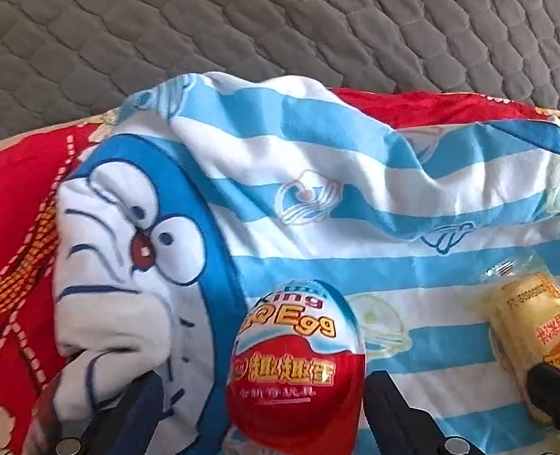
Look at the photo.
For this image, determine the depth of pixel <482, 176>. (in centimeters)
approx. 15.1 centimeters
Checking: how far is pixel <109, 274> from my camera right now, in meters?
approx. 0.117 meters
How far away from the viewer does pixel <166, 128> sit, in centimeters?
approx. 13.7 centimeters
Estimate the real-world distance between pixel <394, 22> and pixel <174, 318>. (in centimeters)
approx. 38.9 centimeters
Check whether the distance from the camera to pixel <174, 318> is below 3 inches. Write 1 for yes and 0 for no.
0
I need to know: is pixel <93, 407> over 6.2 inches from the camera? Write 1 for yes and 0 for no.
0
